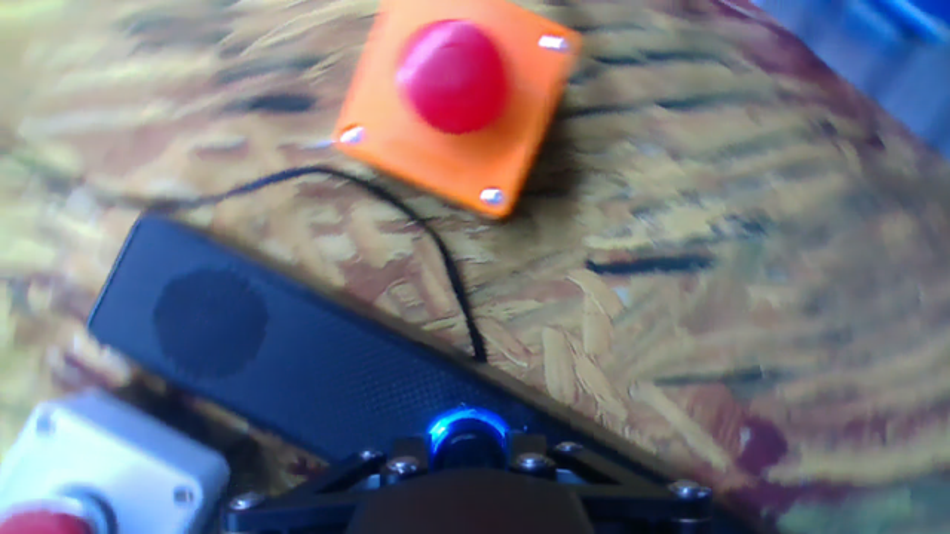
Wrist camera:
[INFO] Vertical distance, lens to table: 0.321 metres.
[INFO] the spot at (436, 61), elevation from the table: 0.087 metres.
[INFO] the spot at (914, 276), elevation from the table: 0.000 metres.
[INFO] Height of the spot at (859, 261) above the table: 0.000 metres.
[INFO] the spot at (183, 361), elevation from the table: 0.052 metres.
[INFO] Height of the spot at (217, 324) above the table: 0.052 metres.
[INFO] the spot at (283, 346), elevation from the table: 0.052 metres.
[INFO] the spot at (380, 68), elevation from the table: 0.063 metres.
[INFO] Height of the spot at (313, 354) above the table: 0.052 metres.
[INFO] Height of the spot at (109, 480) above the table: 0.066 metres.
